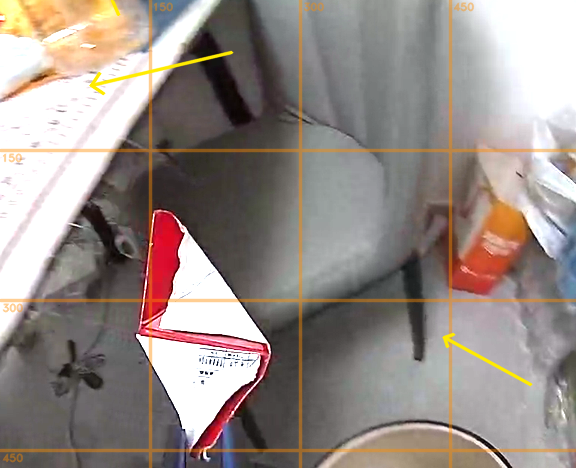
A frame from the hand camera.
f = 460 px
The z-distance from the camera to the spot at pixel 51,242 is 22.8cm.
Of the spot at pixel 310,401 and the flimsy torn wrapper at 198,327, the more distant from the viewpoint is the spot at pixel 310,401.
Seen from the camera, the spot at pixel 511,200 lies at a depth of 83.7cm.
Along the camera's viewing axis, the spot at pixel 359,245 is 59.0cm out.
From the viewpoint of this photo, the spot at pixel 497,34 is 78.9cm away.
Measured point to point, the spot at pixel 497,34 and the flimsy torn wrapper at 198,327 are 90.4cm apart.
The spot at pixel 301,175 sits 71.9cm from the camera.
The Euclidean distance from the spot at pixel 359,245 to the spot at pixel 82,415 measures 81.7cm.
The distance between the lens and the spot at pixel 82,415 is 97.3cm.
